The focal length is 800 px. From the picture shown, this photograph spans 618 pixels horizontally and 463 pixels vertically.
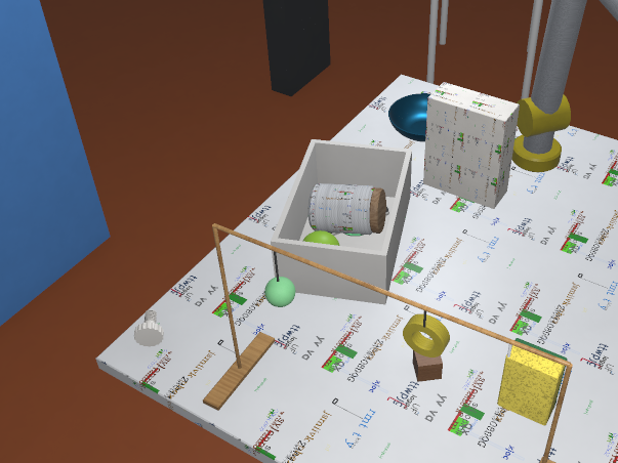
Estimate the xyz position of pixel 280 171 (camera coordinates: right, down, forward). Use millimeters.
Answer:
(-103, -215, 2892)

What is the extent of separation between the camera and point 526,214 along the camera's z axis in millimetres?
1565

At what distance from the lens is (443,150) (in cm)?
156.6

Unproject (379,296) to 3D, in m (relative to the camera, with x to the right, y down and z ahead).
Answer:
(0.124, 0.114, 1.400)

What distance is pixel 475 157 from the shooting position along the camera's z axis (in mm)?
1530

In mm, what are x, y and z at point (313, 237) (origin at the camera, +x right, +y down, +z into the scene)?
(7, 10, 1432)

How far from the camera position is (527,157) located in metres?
1.65

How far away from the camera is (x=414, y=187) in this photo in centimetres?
164.4

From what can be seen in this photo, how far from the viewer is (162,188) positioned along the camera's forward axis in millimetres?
2853

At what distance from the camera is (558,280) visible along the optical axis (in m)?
1.43

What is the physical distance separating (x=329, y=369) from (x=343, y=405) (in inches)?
2.93

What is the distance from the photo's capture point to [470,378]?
4.206 ft

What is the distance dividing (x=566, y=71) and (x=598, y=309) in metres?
0.46

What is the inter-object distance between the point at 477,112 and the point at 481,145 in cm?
7.2

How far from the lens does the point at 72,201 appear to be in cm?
247.2

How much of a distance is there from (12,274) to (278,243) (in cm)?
129.4
